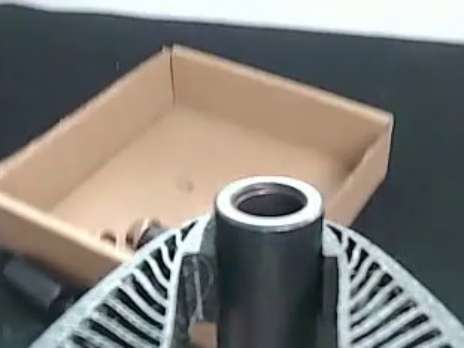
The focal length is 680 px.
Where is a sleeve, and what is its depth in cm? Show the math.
Pixel: (267, 297)
Opposite edges: (218, 288), (321, 288)
Size in pixels = 321 - 218 = 103 px
Actual size ~ 1.9 cm
Depth = focal length * actual size / size in pixels = 680 * 1.9 / 103 = 12.5 cm
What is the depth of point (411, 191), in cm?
40.3
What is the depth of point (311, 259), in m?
0.119
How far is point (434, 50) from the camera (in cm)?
54.3
